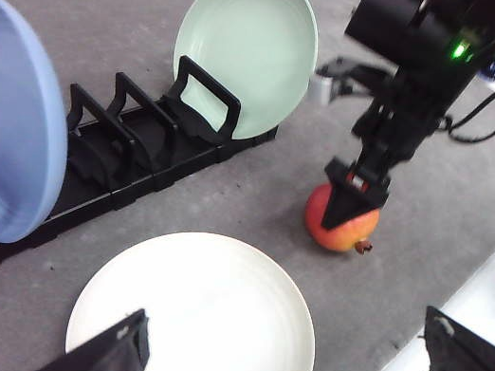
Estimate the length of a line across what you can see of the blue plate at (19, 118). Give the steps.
Real size ≈ 17.3 cm
Edge pixels: (19, 14), (19, 239)
Size in the image = 239 - 14 = 225 px
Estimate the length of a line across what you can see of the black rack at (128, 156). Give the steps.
Real size ≈ 13.6 cm
Edge pixels: (71, 85), (126, 205)
Size in the image = √((126 - 71)² + (205 - 85)²) = 132 px
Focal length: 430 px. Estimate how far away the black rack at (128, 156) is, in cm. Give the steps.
Distance from the camera = focal length × real size / size in the image = 430 × 13.6 / 132 = 44.3 cm
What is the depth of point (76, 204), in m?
0.424
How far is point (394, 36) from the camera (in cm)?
32.2
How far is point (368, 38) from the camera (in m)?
0.331
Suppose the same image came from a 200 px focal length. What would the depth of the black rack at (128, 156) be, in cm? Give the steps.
Distance from the camera = focal length × real size / size in the image = 200 × 13.6 / 132 = 20.6 cm
